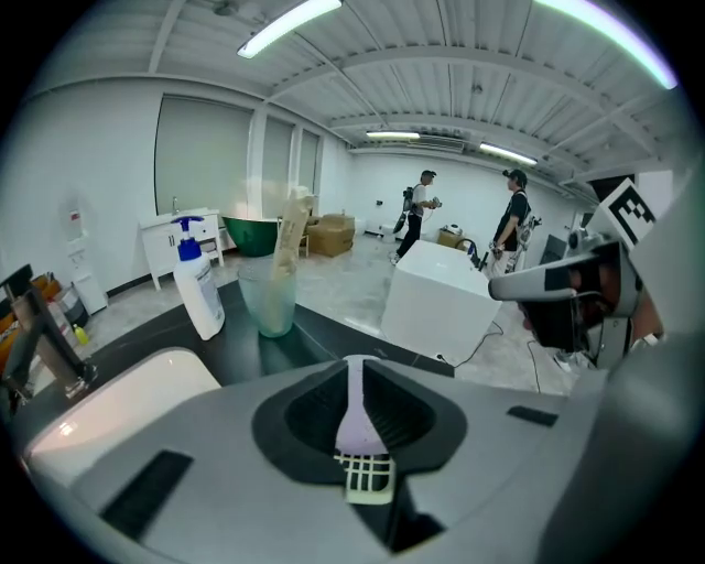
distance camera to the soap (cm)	16
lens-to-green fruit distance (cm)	Not in frame
